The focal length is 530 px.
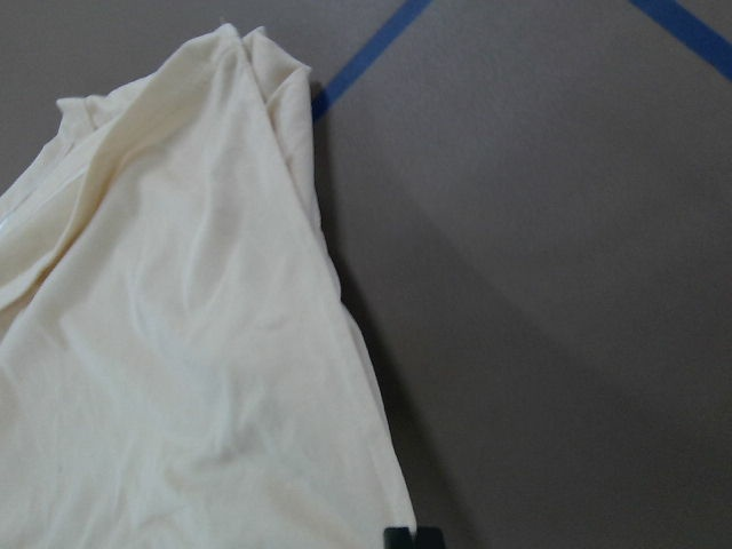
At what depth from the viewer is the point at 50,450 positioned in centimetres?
29.3

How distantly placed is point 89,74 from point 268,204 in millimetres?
161

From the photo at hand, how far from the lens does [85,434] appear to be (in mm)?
284

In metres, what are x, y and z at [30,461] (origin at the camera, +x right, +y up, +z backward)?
(-0.191, -0.107, -0.298)

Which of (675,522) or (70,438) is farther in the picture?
(70,438)

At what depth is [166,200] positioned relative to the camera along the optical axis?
278mm

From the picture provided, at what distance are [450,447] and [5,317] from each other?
27.5 cm

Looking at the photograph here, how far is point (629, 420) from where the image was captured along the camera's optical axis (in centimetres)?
19.6

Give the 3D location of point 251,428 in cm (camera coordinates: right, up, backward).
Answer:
(-5.1, -6.8, -23.3)

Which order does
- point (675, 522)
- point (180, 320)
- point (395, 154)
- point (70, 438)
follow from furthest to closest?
point (70, 438), point (180, 320), point (395, 154), point (675, 522)

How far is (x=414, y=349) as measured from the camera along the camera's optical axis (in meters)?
0.228

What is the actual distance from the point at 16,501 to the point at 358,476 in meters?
0.224

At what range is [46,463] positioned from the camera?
0.293 m

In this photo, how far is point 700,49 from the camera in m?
0.197

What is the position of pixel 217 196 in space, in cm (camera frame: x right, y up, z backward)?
(-7.3, 3.8, -25.9)

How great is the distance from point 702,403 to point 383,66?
0.622 feet

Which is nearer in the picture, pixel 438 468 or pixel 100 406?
pixel 438 468

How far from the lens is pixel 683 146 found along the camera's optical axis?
19.6 centimetres

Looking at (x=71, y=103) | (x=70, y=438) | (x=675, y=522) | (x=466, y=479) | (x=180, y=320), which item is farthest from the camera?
(x=71, y=103)

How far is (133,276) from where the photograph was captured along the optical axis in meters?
0.280

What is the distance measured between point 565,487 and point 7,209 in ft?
1.143

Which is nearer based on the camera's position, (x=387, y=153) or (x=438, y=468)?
(x=438, y=468)

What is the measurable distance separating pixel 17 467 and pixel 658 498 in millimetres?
326
